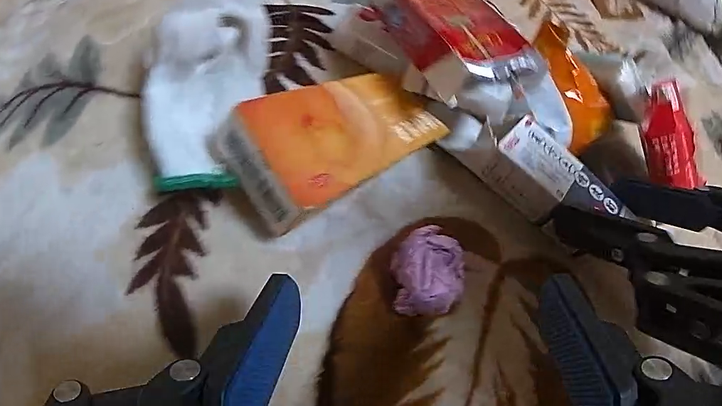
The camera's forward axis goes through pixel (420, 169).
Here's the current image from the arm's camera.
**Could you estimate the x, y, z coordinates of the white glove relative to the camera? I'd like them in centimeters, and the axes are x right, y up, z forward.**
(-8.7, 3.6, 15.8)

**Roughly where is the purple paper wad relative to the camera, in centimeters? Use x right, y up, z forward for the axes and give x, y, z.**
(0.3, -4.0, 15.3)

